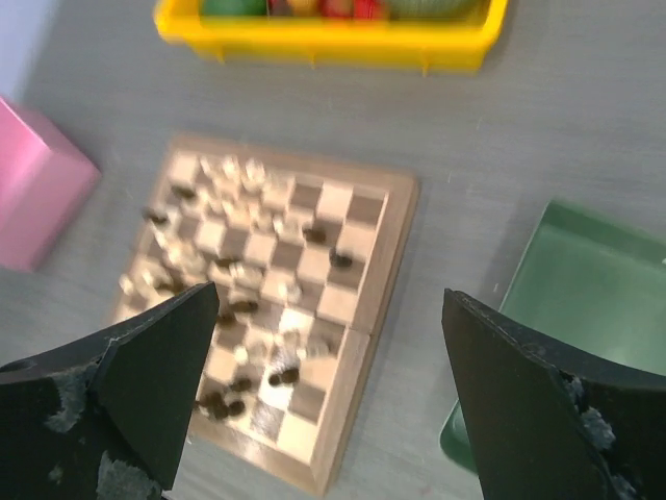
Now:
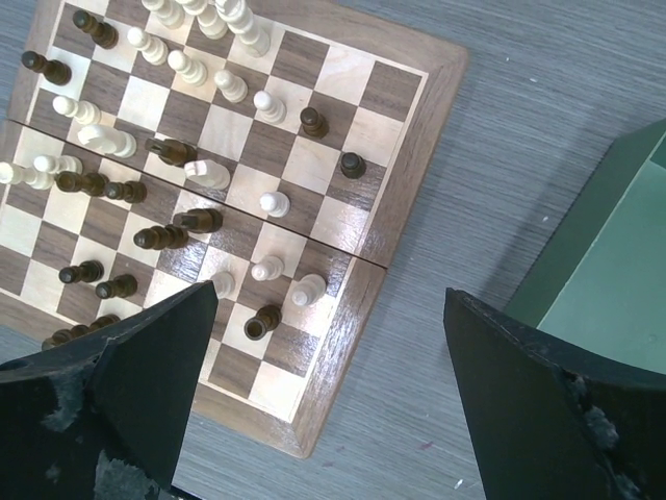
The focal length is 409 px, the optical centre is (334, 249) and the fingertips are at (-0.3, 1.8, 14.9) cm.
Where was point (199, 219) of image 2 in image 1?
[242, 308]
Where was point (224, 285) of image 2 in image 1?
[257, 353]
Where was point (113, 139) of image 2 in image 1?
[190, 258]
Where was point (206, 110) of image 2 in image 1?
[248, 236]
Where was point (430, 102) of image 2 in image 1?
[392, 211]
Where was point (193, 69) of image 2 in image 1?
[238, 211]
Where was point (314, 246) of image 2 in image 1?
[319, 321]
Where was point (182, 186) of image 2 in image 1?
[231, 288]
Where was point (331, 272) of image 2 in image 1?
[332, 340]
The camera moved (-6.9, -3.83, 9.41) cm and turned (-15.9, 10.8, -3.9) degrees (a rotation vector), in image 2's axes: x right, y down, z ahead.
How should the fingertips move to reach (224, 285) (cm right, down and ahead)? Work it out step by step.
Same point in image 1: (257, 353)
Lens distortion: small
With the camera's turn undone = (257, 353) rotated by (15.9, -10.8, 3.9) degrees = (173, 231)
Disparity in y = 231 - 285 = -54 px
Pixels from centre = 231 - 249 = -18 px
Depth = (focal length * move down - pixels from centre * move ahead) / disparity = (409 * (-3.83) - (-18) * 9.41) / (-54) = (-1566.47 - (-169.38)) / (-54) = -1397.09 / (-54) = 25.9 cm
Right of the camera = (x - centre x) * depth / focal length = (224 - 334) * 25.9 / 409 = -7.0 cm
Down from the camera = (y - centre y) * depth / focal length = (285 - 249) * 25.9 / 409 = 2.3 cm
Offset = (right, down, depth) - fingertips = (-7.0, 2.3, 25.9) - (-0.3, 1.8, 14.9) = (-6.7, 0.5, 11.0) cm
If I closed now, would that point be between the fingertips? no
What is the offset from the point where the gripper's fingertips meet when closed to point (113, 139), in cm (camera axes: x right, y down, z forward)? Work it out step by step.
Same point in image 1: (190, 258)
Lens distortion: small, but the shift is too small to rely on once the turn is undone
Depth ≈ 24.9 cm
Right of the camera ≈ -13.6 cm
Down from the camera ≈ -6.8 cm
Offset = (right, down, depth) - fingertips = (-13.6, -6.8, 24.9) - (-0.3, 1.8, 14.9) = (-13.3, -8.6, 10.0) cm
If I closed now, would that point be between the fingertips? no
